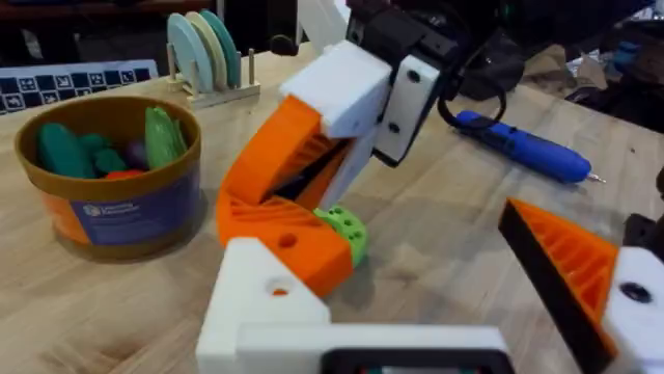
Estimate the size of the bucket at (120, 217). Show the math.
Actual span ≈ 15.4 cm
Edges: (107, 97), (107, 259)
Apparent span = 259 − 97 = 162 px
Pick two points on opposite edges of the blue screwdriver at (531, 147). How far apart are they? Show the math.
Actual span ≈ 4.4 cm
Edges: (524, 164), (537, 136)
Apparent span = √((537 − 524)² + (164 − 136)²) = 31 px
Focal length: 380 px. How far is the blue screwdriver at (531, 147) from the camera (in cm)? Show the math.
Distance = focal length × actual span ÷ apparent span = 380 × 4.4 ÷ 31 = 53.9 cm
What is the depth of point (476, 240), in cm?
42.7
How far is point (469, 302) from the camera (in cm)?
35.5
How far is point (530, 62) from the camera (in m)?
1.455
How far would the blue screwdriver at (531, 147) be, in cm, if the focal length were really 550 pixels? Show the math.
Distance = focal length × actual span ÷ apparent span = 550 × 4.4 ÷ 31 = 78.1 cm
